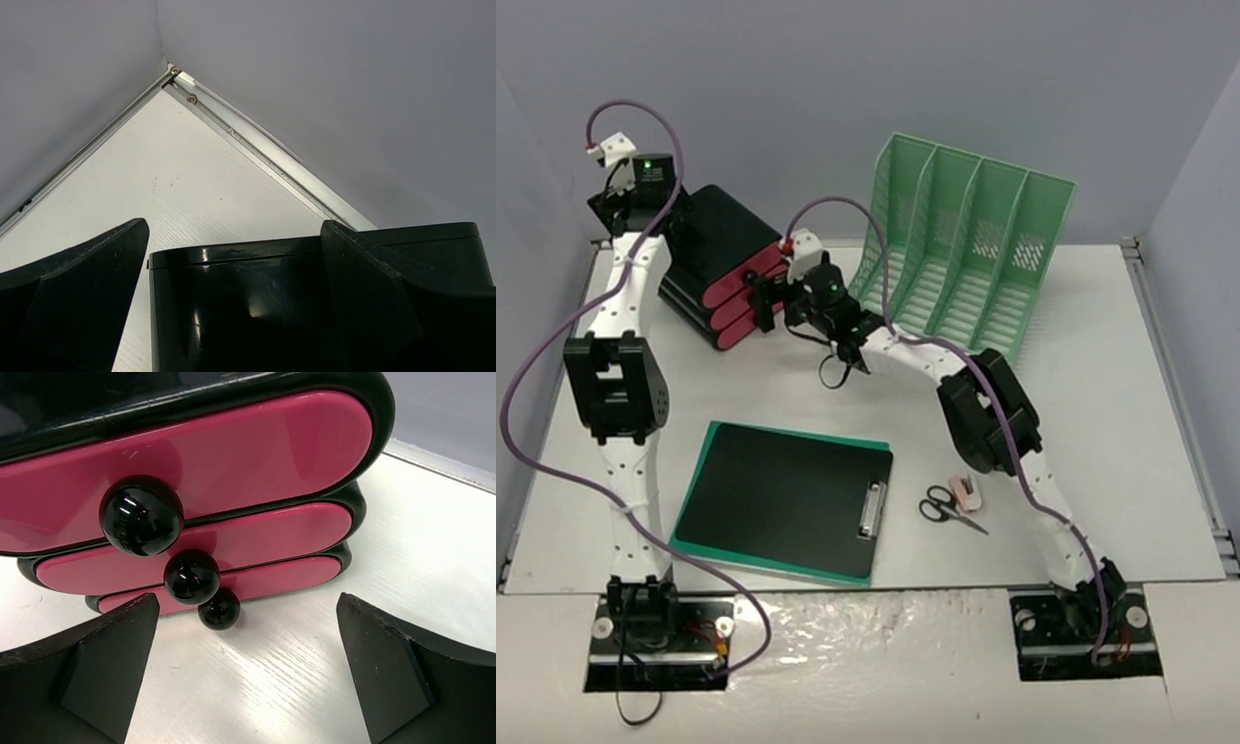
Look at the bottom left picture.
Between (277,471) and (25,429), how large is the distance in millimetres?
85

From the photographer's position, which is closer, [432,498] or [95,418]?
[95,418]

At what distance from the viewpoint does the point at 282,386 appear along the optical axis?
9.2cm

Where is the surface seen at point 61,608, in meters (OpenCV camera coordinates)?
(-0.168, 0.048, 0.277)

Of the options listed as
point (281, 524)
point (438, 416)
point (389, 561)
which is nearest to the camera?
point (281, 524)

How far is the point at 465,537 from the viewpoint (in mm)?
245

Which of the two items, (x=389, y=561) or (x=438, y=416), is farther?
(x=438, y=416)

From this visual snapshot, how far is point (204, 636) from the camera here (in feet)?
0.80

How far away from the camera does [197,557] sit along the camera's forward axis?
15.7 centimetres

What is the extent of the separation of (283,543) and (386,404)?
8.4cm

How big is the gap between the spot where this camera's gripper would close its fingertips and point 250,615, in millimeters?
100

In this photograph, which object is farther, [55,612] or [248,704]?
[55,612]

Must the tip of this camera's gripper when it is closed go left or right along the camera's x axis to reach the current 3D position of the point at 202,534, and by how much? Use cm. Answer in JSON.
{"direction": "left", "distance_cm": 2.1}

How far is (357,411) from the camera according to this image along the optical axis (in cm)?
10.0

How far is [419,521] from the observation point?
25.8 centimetres

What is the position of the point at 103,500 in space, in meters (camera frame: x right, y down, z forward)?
(-0.050, -0.020, 0.107)

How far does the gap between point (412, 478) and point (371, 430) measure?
204 mm

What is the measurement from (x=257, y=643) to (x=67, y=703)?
0.17 m

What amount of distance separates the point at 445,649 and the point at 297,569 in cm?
12.6

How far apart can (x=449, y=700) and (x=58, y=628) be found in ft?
0.96

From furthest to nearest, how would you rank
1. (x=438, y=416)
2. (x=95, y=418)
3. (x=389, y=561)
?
(x=438, y=416) > (x=389, y=561) > (x=95, y=418)

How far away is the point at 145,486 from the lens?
10.6cm

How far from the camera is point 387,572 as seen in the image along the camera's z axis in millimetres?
243

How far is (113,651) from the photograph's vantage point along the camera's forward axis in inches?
4.01

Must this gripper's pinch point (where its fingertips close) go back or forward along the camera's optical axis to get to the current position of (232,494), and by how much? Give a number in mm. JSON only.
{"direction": "back", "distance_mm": 22}

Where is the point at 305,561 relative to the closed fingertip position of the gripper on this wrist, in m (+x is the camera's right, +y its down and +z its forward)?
(0.038, -0.018, 0.045)

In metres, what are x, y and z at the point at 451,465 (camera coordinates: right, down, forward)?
(0.191, -0.084, 0.280)
